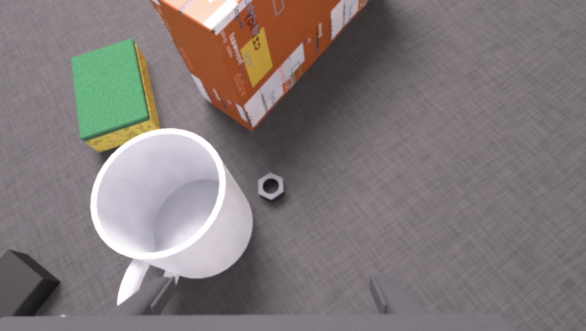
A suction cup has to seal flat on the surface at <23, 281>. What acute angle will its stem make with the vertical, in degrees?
0°

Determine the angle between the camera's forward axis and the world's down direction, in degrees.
24°

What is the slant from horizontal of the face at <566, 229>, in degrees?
0°

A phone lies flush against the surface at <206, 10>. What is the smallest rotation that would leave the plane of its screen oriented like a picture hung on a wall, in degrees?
90°

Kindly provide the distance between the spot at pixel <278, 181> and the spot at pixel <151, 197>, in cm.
10 centimeters

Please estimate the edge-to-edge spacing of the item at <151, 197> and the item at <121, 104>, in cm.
5 centimeters

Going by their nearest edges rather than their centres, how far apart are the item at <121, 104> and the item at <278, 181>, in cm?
10 centimeters

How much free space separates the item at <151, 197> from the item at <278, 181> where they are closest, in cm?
1 centimeter

